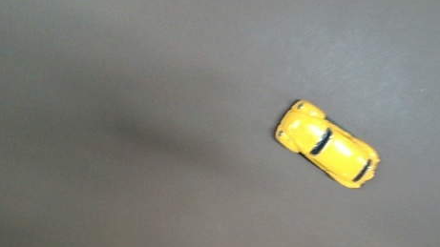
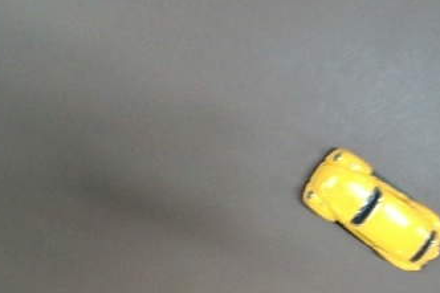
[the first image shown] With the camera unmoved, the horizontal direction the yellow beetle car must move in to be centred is left.
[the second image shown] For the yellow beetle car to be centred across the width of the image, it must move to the left.
